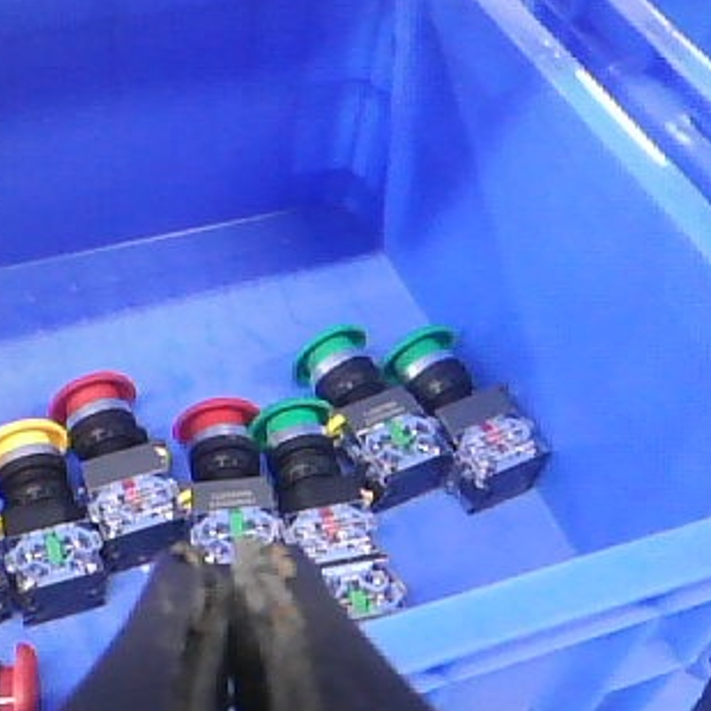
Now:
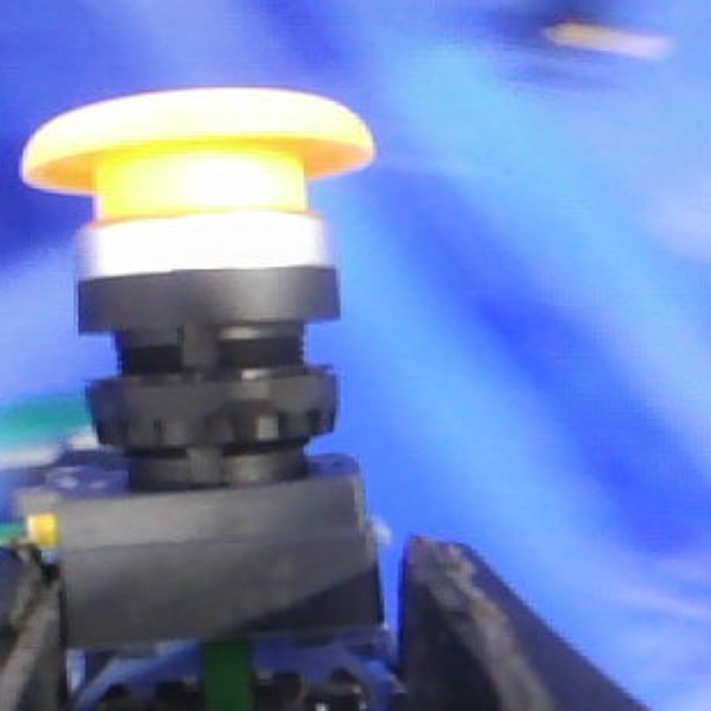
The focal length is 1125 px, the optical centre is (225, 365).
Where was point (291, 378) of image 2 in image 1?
moved
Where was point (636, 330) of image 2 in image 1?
out of view
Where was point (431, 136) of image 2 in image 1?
out of view
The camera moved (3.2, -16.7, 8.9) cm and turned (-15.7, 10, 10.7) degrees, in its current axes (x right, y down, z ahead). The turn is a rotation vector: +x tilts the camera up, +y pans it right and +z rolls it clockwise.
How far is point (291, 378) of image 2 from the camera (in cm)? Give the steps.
In image 1: it moved, so can't triangulate
Depth by eye ≈ 10.1 cm
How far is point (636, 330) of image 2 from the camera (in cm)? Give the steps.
In image 1: out of view, so can't triangulate
Depth by eye ≈ 27.6 cm
